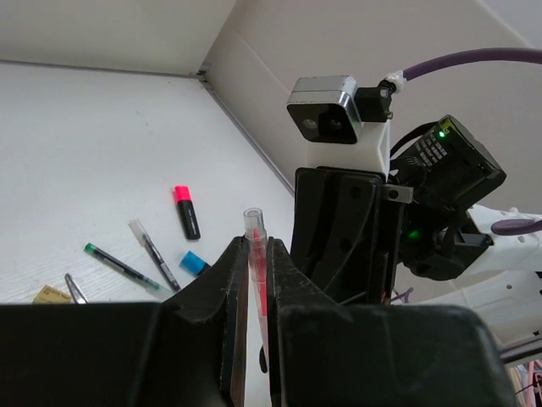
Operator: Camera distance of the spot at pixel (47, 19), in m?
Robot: 0.557 m
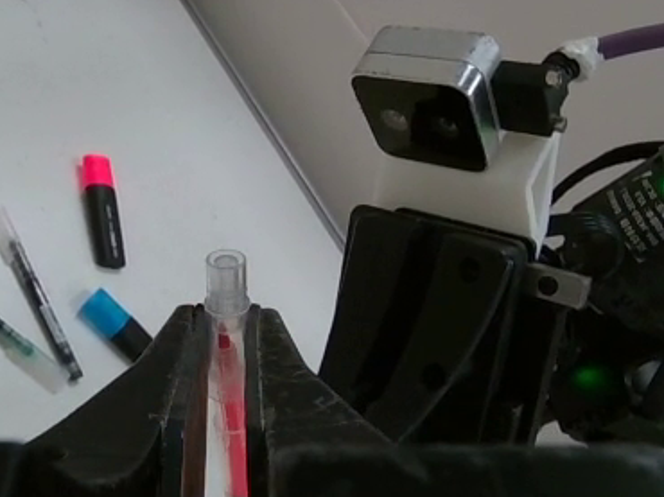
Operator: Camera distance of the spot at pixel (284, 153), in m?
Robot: 0.866 m
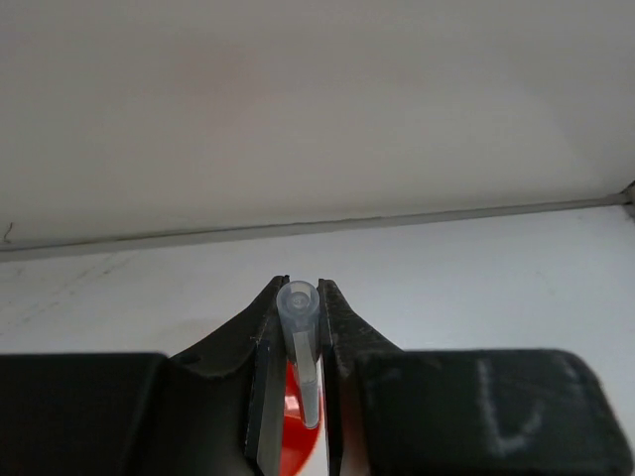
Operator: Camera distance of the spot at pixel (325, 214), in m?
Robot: 0.609 m
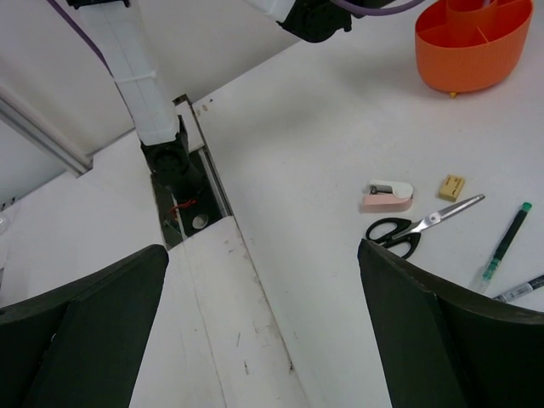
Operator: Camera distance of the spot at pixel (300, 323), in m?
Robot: 0.420 m
